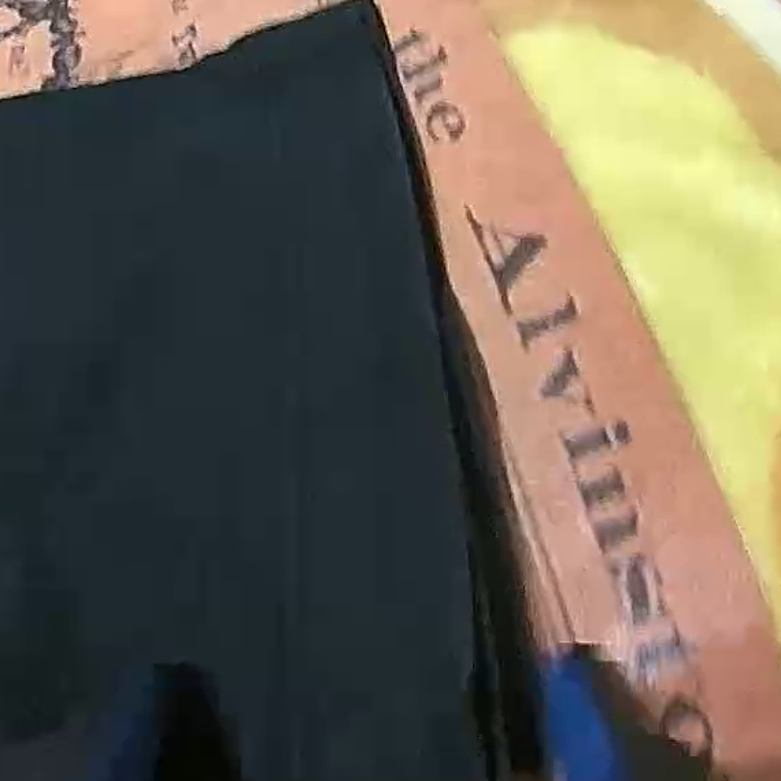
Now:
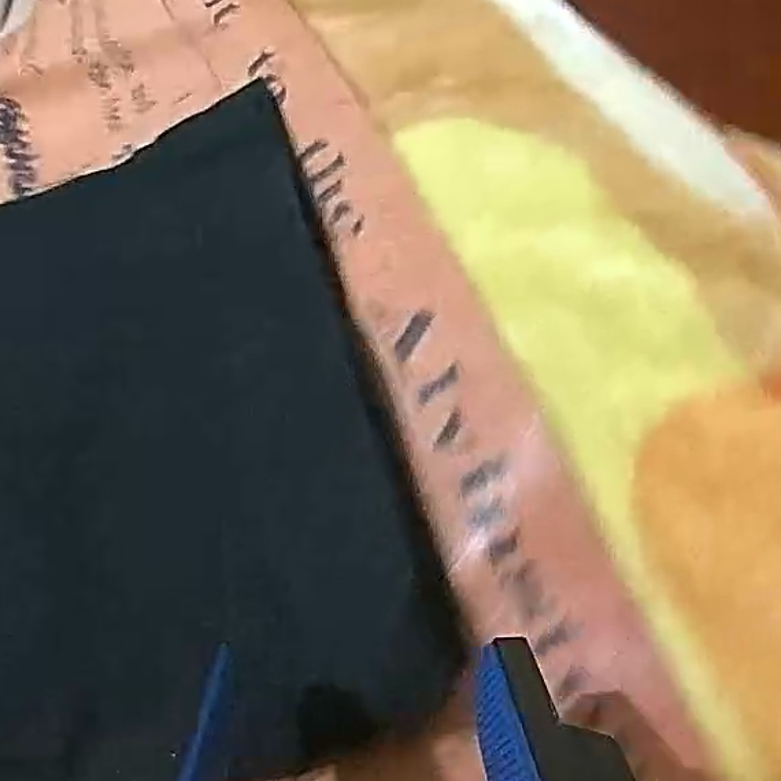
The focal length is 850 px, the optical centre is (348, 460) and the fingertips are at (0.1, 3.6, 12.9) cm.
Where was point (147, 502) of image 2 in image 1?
[174, 436]
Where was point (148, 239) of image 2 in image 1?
[211, 144]
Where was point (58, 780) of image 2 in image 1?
out of view
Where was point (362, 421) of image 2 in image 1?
[437, 374]
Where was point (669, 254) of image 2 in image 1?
out of view
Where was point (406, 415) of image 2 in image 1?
[500, 359]
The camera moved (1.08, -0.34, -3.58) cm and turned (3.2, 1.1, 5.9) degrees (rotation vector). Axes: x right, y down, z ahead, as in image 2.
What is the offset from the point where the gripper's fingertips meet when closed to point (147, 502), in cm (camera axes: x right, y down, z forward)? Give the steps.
Match in image 1: (174, 436)
Lens distortion: too large to triangulate
Estimated depth ≈ 18.5 cm
Right of the camera = (x - centre x) · depth / focal length = (147 - 348) · 18.5 / 850 = -4.4 cm
Down from the camera = (y - centre y) · depth / focal length = (502 - 460) · 18.5 / 850 = 0.9 cm
Offset = (right, down, depth) - fingertips = (-4.4, 0.9, 18.5) - (0.1, 3.6, 12.9) = (-4.5, -2.7, 5.6) cm
Between the fingers? no
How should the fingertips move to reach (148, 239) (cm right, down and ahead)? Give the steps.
Match in image 1: (211, 144)
Lens distortion: too large to triangulate
Estimated depth ≈ 22.9 cm
Right of the camera ≈ -5.6 cm
Down from the camera ≈ -6.2 cm
Offset = (right, down, depth) - fingertips = (-5.6, -6.2, 22.9) - (0.1, 3.6, 12.9) = (-5.7, -9.8, 10.0) cm
Between the fingers? no
